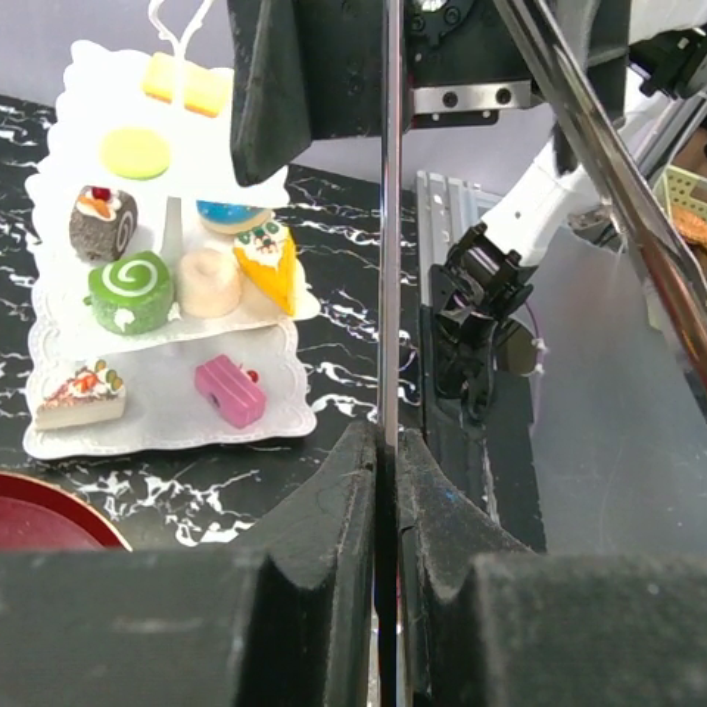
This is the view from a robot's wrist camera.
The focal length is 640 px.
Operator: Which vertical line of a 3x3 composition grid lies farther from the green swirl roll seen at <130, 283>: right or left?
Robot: Right.
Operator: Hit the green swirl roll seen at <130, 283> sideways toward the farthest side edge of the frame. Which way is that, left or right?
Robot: Right.
